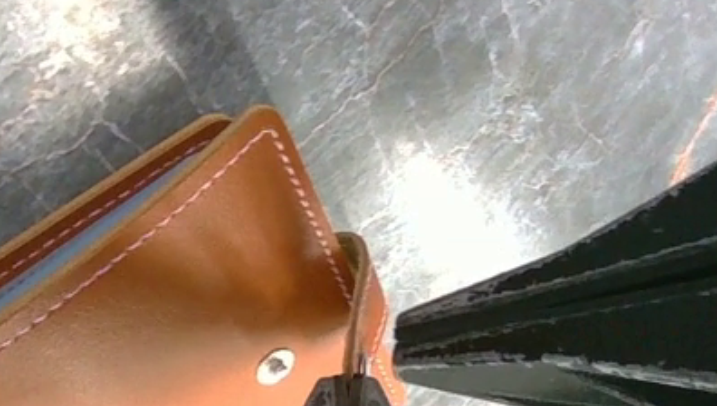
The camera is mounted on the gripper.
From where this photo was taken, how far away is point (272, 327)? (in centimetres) 14.5
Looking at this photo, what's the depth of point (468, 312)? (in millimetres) 137
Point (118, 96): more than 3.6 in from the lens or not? Yes
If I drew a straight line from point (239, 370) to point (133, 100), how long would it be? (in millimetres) 52
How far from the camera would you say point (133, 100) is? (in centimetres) 13.5
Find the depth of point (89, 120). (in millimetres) 132
